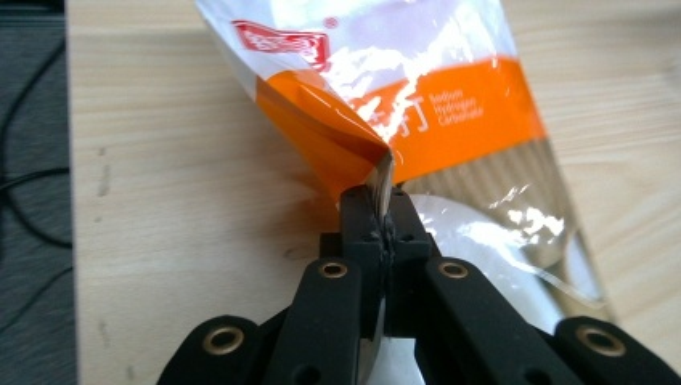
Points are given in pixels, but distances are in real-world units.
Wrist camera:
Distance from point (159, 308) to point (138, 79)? 97 mm.
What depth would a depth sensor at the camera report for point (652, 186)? 195 mm.
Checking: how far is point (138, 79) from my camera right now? 146 mm.
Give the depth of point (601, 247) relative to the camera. 165 mm.
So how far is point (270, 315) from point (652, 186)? 219 mm.
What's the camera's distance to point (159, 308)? 108 mm.
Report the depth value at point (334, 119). 95 mm.
